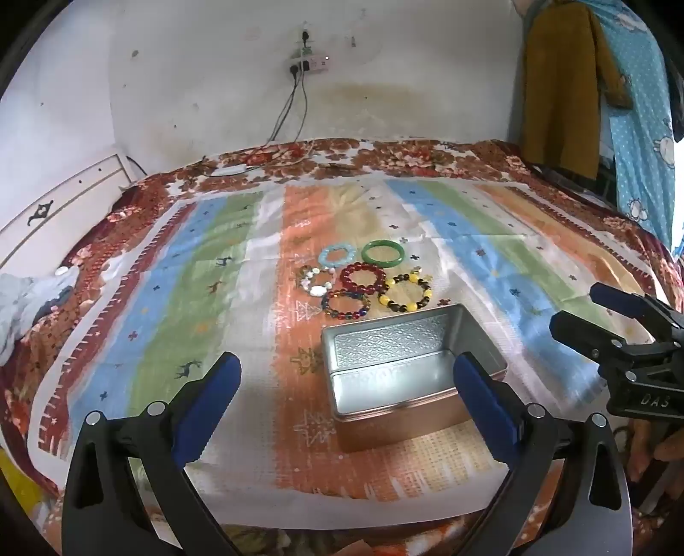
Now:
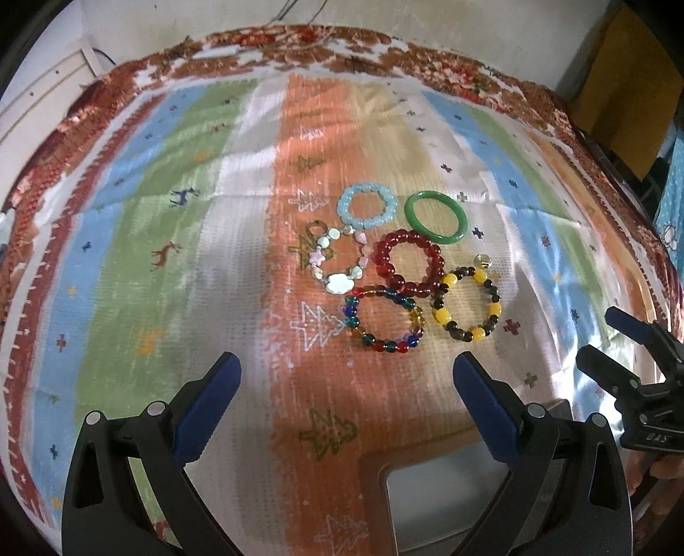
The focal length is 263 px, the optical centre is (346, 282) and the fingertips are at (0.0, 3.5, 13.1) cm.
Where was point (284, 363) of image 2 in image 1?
[284, 325]
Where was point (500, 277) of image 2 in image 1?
[433, 277]
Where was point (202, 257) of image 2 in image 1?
[239, 286]
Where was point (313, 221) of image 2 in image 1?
[303, 266]
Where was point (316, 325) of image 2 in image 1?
[304, 310]
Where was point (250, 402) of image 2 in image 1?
[262, 341]
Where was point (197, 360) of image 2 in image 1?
[233, 329]
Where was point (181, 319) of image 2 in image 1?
[226, 313]
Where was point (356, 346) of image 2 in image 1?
[328, 318]
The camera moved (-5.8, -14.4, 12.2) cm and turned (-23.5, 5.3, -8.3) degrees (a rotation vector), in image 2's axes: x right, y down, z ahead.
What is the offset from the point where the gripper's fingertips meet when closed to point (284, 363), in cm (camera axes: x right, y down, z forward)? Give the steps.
In image 1: (284, 325)
Lens distortion: small
With the camera's turn undone = (284, 325) rotated by (23.5, -5.3, 8.3) degrees = (258, 203)
Shift in y = 203 - 363 = -160 px
Pixels from centre = 203 - 282 = -79 px
Depth = (focal length * move down - pixels from centre * move ahead) / shift = (263 * (-14.4) - (-79) * 12.2) / (-160) = (-3787.2 - (-963.8)) / (-160) = -2823.4 / (-160) = 17.6 cm
Right of the camera: about -4.4 cm
Down from the camera: about 5.7 cm
Offset = (right, down, depth) - fingertips = (-4.4, 5.7, 17.6) - (0.0, 3.5, 13.1) = (-4.4, 2.2, 4.5) cm
Between the fingers? no
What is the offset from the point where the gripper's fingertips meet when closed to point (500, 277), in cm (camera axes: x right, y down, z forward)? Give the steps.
In image 1: (433, 277)
Lens distortion: significant, but it mostly cancels in the depth
With the camera's turn undone = (433, 277) rotated by (23.5, -5.3, 8.3) degrees = (421, 176)
Shift in y = 176 - 277 = -101 px
Pixels from centre = 176 - 282 = -106 px
Depth = (focal length * move down - pixels from centre * move ahead) / shift = (263 * (-14.4) - (-106) * 12.2) / (-101) = (-3787.2 - (-1293.2)) / (-101) = -2494 / (-101) = 24.7 cm
Right of the camera: about 16.4 cm
Down from the camera: about -0.5 cm
Offset = (right, down, depth) - fingertips = (16.4, -0.5, 24.7) - (0.0, 3.5, 13.1) = (16.4, -4.0, 11.6) cm
Between the fingers? no
